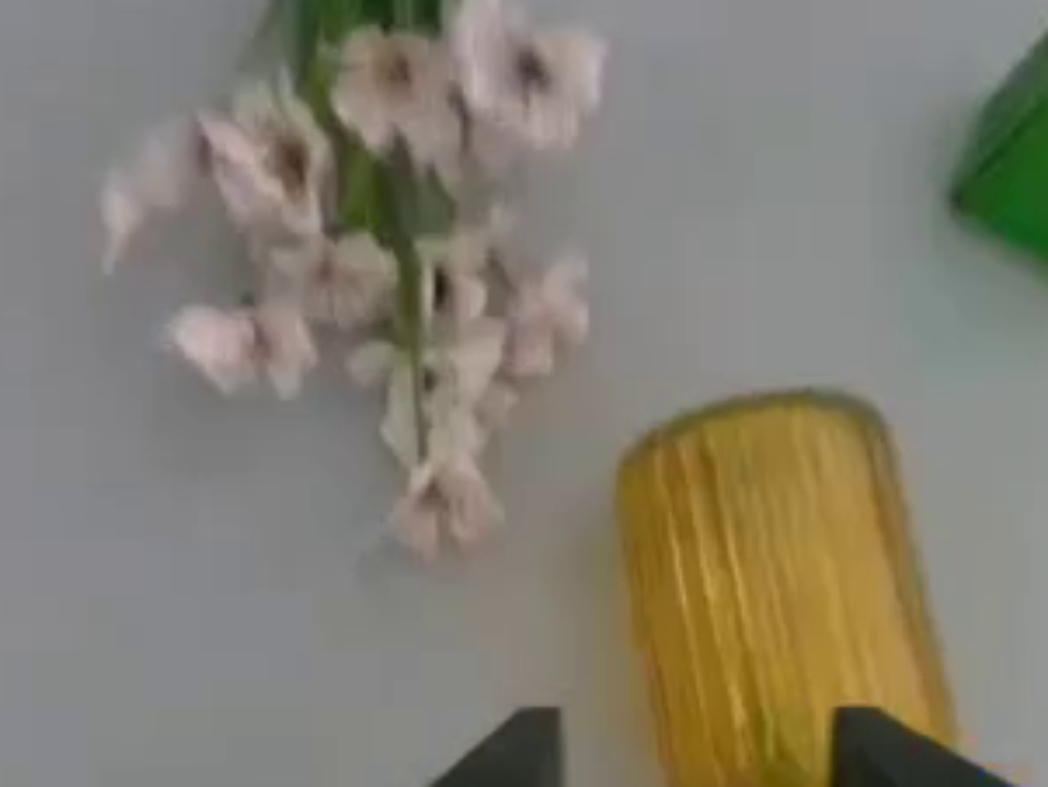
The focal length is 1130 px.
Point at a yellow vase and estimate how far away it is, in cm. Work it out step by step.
Pixel: (785, 635)
Edges: (649, 674), (924, 611)
Span in the image = sqrt((924 - 649)^2 + (674 - 611)^2) = 282 px
Actual span: about 5.5 cm
Depth = focal length * actual span / span in the image = 1130 * 5.5 / 282 = 22.0 cm
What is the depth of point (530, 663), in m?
0.25
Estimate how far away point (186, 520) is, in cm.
24.1
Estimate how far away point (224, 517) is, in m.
0.24
